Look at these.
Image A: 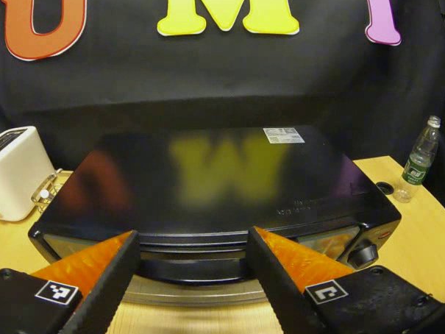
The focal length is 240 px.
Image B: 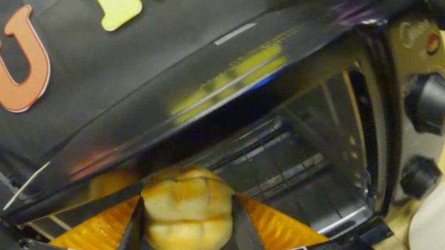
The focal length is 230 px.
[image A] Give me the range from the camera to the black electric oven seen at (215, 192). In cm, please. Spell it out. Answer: nineteen centimetres
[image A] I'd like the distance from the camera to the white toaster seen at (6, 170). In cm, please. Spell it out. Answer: twenty-nine centimetres
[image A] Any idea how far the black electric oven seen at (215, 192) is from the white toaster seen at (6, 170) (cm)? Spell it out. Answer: thirty-nine centimetres
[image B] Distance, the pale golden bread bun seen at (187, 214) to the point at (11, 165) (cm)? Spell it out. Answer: eighty-five centimetres
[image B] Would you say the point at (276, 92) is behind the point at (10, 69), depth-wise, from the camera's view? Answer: no
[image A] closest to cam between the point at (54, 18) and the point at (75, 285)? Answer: the point at (75, 285)
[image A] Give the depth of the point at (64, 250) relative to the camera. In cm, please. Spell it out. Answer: fifteen centimetres
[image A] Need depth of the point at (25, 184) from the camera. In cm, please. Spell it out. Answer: thirty-five centimetres
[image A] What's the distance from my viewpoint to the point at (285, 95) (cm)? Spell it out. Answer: fifty centimetres
